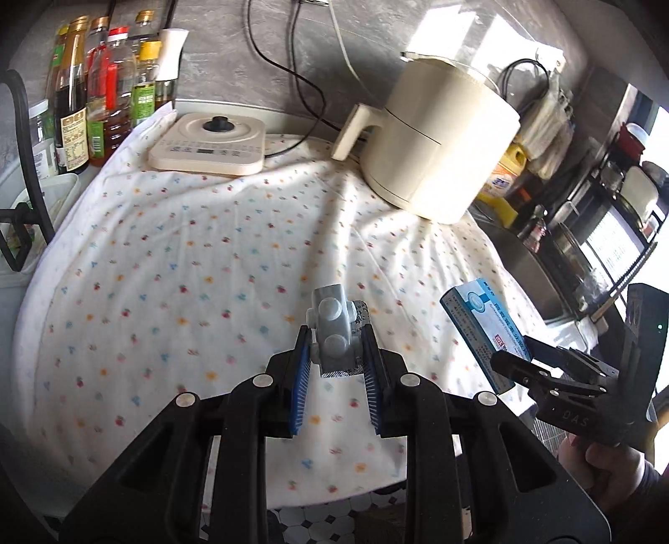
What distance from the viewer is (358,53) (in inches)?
14.96

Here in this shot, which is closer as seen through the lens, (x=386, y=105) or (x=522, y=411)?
(x=522, y=411)

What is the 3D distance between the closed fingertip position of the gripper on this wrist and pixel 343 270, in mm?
143

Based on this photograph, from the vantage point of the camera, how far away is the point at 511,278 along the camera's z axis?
40.7 centimetres

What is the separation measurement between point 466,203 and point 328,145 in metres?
0.28

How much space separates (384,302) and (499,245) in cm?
61.4

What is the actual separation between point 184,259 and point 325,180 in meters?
0.25

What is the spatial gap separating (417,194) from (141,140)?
1.503 ft

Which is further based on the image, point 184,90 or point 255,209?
point 184,90

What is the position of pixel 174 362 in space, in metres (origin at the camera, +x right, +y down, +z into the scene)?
(-0.115, 0.068, 0.150)

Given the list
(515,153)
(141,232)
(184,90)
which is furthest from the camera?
(515,153)

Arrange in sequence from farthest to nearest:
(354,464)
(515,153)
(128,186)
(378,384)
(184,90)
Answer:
(515,153) → (184,90) → (128,186) → (354,464) → (378,384)

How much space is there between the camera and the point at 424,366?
0.732ft

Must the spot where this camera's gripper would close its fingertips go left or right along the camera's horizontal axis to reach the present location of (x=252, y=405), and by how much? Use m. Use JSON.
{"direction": "left", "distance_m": 0.023}

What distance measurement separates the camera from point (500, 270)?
15.19 inches

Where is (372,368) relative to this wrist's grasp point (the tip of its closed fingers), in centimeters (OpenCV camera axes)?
(1.4, 0.0, -4.6)

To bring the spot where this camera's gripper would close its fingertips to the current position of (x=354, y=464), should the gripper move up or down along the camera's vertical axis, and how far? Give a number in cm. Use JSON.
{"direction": "down", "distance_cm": 10.5}

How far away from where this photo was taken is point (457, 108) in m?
0.28

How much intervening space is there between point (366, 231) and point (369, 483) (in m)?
0.28

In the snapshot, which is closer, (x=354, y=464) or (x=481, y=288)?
(x=354, y=464)

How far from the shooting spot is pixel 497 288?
1.146ft

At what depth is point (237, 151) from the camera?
321 millimetres

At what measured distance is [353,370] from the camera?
0.11 meters

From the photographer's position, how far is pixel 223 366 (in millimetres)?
164

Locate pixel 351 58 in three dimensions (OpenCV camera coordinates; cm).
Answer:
(3.6, -41.9, 38.9)

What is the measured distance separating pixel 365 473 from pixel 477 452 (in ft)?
0.45

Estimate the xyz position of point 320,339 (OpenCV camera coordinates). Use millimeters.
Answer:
(-6, 31, 109)
